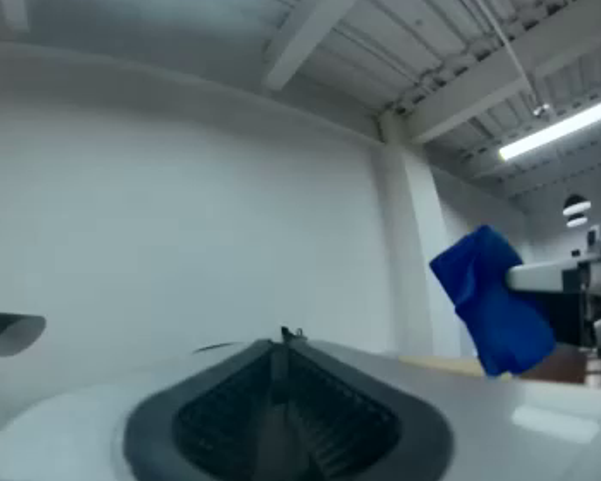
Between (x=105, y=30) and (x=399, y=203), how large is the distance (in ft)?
7.12

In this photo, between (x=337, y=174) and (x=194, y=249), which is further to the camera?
(x=337, y=174)

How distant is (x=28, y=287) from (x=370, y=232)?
1.88 meters

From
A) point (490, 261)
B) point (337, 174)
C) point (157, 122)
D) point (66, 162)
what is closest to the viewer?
point (490, 261)

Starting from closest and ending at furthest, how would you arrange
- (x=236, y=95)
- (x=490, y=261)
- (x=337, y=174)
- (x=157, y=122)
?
(x=490, y=261), (x=157, y=122), (x=236, y=95), (x=337, y=174)

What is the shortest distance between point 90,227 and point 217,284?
57.9 cm

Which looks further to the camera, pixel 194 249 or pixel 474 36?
pixel 474 36

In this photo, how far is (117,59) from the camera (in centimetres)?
87.4

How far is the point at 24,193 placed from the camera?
63.4cm

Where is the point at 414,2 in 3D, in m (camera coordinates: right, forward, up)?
(0.748, 1.161, 1.409)

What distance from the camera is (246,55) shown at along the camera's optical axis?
1341mm

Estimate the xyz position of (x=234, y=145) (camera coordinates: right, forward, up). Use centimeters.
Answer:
(-33.5, 124.5, 49.3)

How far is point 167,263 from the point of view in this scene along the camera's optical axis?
3.211 ft

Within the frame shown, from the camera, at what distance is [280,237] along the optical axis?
1344mm

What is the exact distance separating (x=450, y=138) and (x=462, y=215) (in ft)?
2.97

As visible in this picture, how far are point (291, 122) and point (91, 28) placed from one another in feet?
4.07

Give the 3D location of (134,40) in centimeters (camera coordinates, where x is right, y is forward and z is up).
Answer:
(-81.7, 92.1, 101.3)

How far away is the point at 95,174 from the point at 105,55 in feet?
2.05

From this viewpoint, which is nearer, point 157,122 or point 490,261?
point 490,261

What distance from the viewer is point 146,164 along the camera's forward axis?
957mm

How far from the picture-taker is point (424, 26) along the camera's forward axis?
133.3 cm

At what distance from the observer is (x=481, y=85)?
1615 millimetres

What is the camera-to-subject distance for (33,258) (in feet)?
2.16
